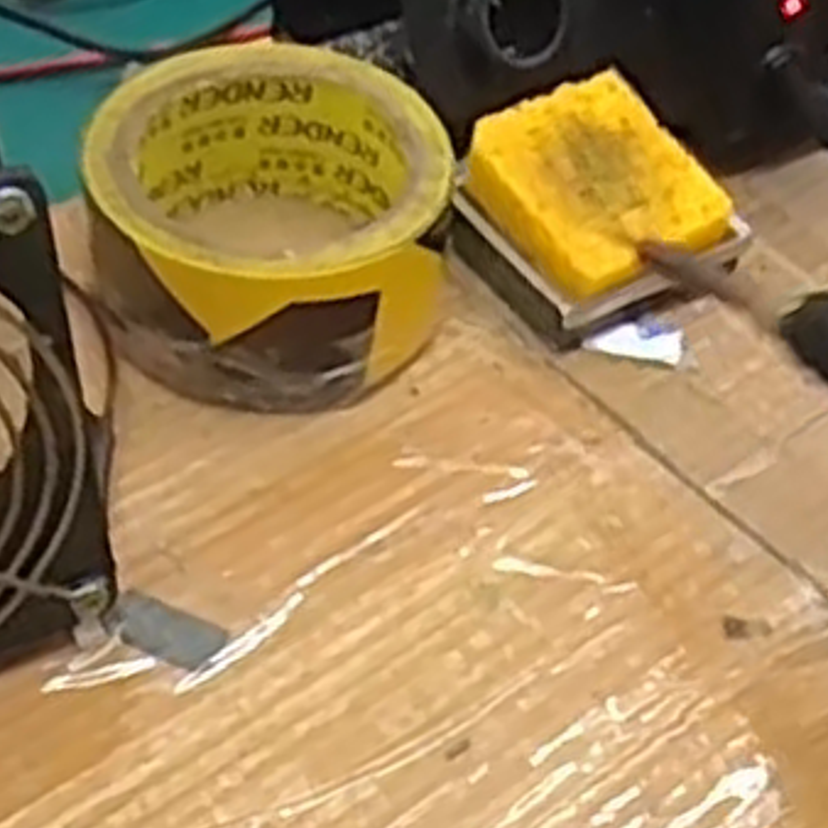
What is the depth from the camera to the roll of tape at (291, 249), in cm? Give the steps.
Edge pixels: (82, 187), (455, 187)
True size across the line of sight ≈ 10.2 cm
Size in pixels = 455 − 82 = 373 px
Focal length ≈ 1570 px
Distance = focal length × true size ÷ size in pixels = 1570 × 10.2 ÷ 373 = 42.9 cm
